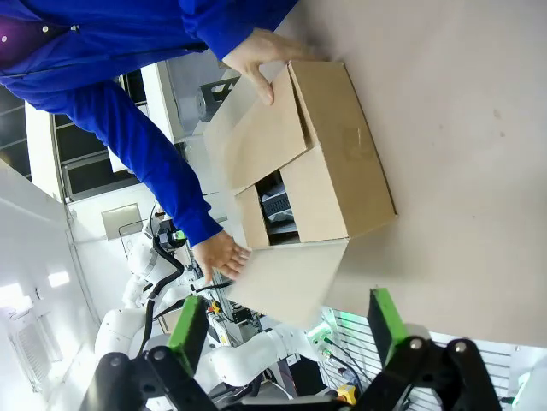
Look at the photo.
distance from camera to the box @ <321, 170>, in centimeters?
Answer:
About 38.4 centimeters
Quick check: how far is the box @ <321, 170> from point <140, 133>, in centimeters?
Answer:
About 43.8 centimeters
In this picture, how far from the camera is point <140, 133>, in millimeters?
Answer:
About 616 millimeters
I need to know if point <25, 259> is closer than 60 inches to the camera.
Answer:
No
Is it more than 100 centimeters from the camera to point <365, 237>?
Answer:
No
